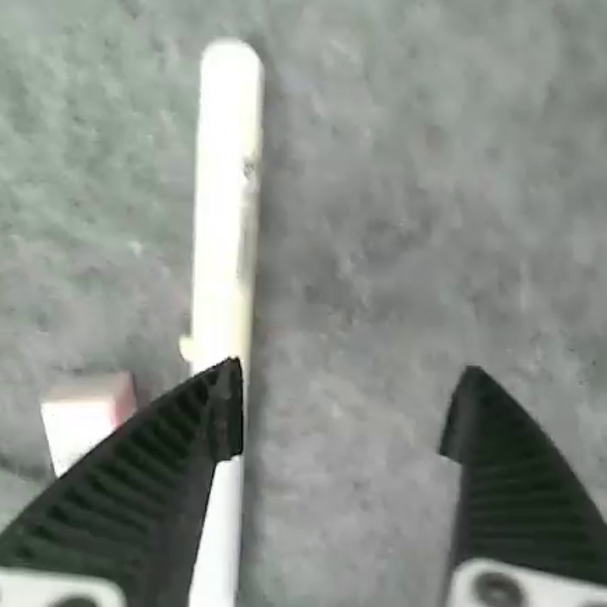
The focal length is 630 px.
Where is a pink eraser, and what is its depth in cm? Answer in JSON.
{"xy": [85, 417], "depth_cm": 13.3}
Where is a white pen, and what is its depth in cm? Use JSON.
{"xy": [229, 184], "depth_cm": 12.8}
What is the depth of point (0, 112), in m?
0.129
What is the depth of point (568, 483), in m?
0.095
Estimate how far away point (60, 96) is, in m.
0.128
